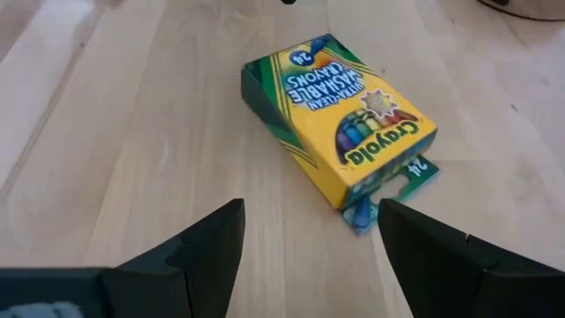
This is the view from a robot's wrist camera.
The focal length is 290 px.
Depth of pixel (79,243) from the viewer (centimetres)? 13.3
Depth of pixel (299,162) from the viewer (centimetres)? 16.3
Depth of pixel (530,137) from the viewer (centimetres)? 19.6
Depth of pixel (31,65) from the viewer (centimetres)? 19.2
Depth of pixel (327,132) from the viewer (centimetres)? 14.6
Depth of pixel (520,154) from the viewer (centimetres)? 18.7
